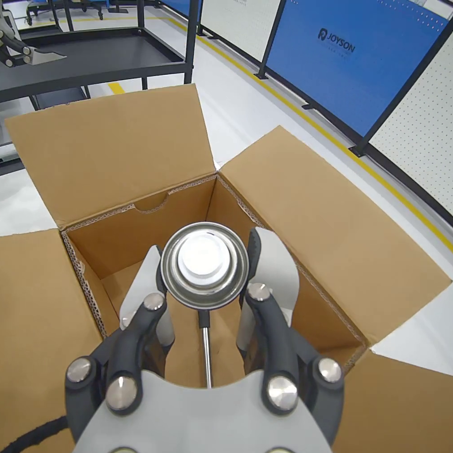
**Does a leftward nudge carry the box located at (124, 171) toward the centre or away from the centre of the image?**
away from the centre

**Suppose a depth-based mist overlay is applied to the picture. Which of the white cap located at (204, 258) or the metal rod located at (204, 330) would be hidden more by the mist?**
the metal rod

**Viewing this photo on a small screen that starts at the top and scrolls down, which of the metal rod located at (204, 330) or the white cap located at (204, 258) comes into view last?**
the metal rod

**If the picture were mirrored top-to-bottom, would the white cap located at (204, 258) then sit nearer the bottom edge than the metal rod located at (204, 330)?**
yes

